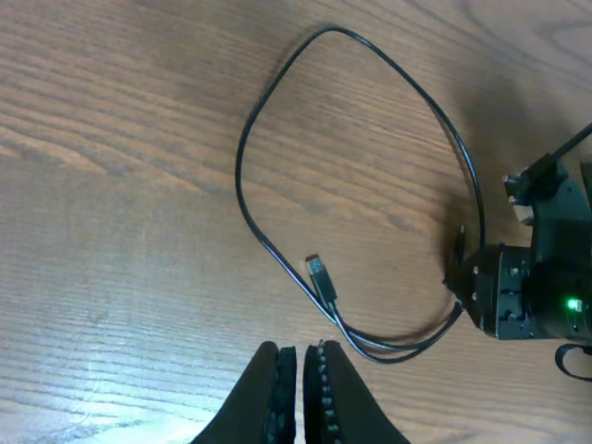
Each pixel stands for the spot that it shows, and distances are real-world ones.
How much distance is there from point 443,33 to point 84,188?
1.194 ft

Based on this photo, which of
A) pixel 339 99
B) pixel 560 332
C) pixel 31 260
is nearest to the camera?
pixel 560 332

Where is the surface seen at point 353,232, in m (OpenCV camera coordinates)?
(0.052, 0.009, 0.362)

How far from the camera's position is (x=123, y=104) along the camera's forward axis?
1.044ft

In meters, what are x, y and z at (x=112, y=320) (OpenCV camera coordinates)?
(-0.140, 0.075, 0.307)

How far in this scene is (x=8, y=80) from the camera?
0.298 meters

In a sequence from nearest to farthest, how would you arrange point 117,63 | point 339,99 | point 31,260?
point 31,260
point 117,63
point 339,99

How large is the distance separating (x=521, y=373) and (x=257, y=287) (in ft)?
0.936

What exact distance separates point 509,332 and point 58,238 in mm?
338

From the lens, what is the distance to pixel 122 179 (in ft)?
1.032

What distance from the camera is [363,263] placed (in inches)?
14.28

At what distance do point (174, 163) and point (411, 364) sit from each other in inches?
10.87

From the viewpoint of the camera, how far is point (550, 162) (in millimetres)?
300

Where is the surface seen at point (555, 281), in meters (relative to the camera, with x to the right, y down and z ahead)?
(0.175, 0.040, 0.265)

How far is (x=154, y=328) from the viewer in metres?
0.314

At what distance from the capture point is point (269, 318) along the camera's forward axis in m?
0.337

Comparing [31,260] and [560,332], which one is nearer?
[560,332]

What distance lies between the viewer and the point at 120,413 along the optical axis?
0.304 metres

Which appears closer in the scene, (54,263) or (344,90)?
(54,263)

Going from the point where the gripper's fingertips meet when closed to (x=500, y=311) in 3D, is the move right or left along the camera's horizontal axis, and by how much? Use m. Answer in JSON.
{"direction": "right", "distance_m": 0.145}

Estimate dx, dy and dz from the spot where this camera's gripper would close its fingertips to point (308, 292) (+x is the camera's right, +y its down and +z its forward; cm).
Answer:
(1.1, 2.7, 25.2)

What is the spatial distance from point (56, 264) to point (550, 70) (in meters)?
0.520

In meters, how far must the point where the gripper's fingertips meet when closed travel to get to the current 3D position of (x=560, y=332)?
0.246

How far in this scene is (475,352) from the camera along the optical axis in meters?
0.387

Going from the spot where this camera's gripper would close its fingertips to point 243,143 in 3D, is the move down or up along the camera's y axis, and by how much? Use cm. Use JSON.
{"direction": "up", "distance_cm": 10.0}

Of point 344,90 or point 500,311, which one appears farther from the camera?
point 344,90

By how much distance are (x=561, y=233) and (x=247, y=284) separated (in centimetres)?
24.3
